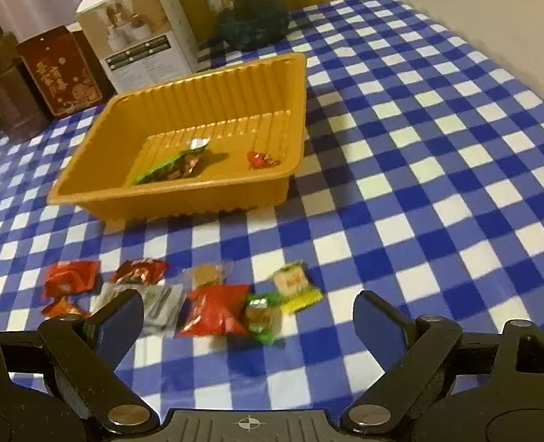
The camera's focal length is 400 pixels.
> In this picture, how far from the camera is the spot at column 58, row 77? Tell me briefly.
Looking through the camera, the spot at column 58, row 77 is about 62.1 cm away.
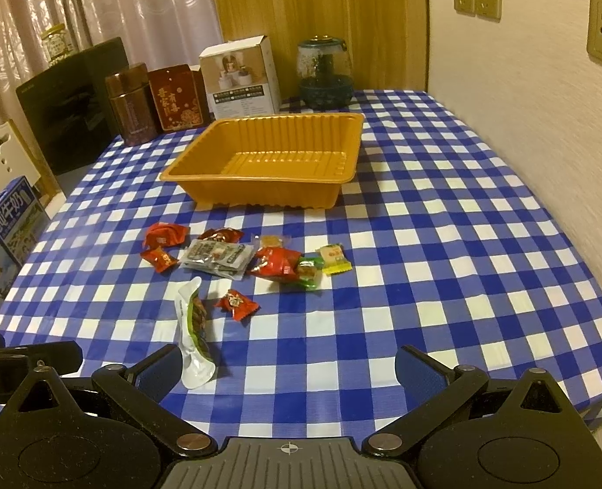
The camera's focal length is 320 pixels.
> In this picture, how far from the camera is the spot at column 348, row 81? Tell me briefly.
Looking through the camera, the spot at column 348, row 81 is about 67.6 cm away.
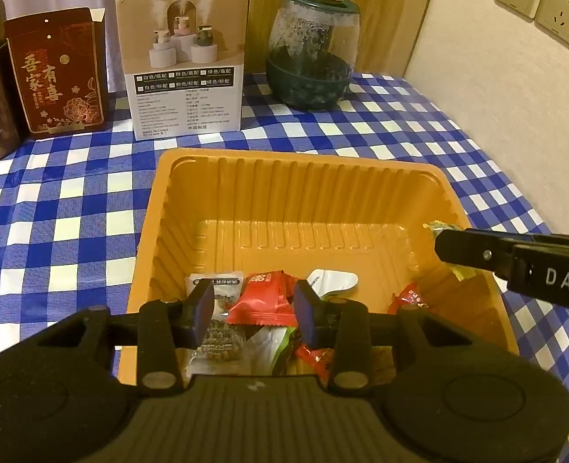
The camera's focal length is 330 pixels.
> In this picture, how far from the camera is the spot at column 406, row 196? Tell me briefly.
Looking through the camera, the spot at column 406, row 196 is about 32.1 cm away.
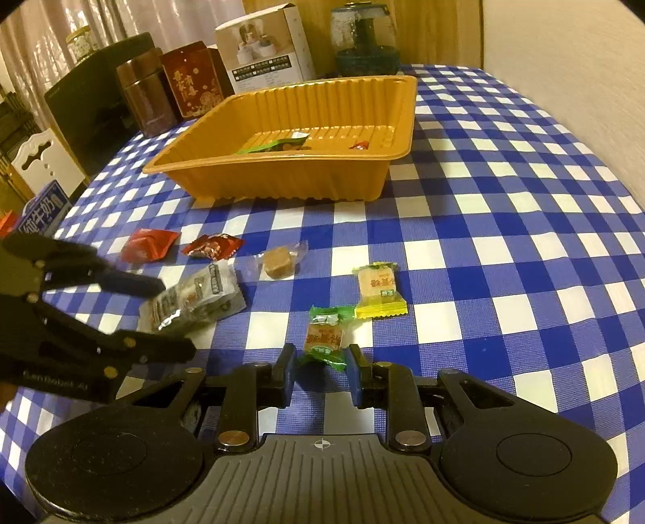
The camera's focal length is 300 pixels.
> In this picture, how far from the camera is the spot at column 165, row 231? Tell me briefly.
Looking through the camera, the spot at column 165, row 231 is about 28.4 cm away.
